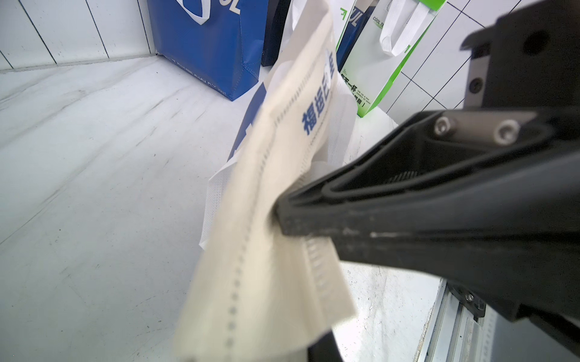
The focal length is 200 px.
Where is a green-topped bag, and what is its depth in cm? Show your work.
Location: (397, 24)
Opposite edges: (361, 31), (406, 60)
Apparent size = √((406 - 361)² + (60 - 31)²) = 54 px
Actual size ≈ 12.3 cm
Depth = focal length · actual size / apparent size = 200 · 12.3 / 54 = 45.6 cm
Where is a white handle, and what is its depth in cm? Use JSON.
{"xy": [391, 49], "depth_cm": 43.9}
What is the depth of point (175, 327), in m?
0.216
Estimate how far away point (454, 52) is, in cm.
51.2
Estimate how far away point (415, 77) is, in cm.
58.9
